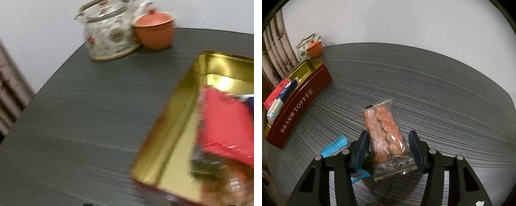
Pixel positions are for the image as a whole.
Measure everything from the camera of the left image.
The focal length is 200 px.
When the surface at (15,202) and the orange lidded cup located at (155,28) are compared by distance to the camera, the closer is the surface at (15,202).
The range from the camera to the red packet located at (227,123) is 17 cm.
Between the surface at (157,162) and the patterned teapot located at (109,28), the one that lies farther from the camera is the patterned teapot located at (109,28).
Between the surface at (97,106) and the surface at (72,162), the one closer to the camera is the surface at (72,162).
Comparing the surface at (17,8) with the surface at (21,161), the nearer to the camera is the surface at (21,161).
